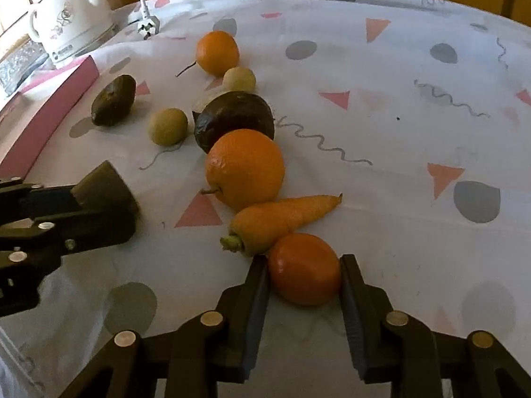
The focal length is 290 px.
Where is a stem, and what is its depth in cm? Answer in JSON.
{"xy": [232, 243], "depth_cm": 11.6}
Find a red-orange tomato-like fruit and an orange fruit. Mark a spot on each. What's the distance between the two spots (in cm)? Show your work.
Red-orange tomato-like fruit: at (303, 264), depth ≈ 10.7 cm
Orange fruit: at (245, 169), depth ≈ 12.4 cm
Difference across the image ≈ 4.5 cm
Depth difference = 12.4 - 10.7 = 1.7 cm
Distance = √(difference across the image² + depth difference²) = √(4.5² + 1.7²) = 4.8 cm
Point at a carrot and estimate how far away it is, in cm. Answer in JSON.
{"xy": [256, 228], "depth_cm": 11.8}
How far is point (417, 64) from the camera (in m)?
0.231
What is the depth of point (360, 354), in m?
0.070
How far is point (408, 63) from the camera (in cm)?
23.3
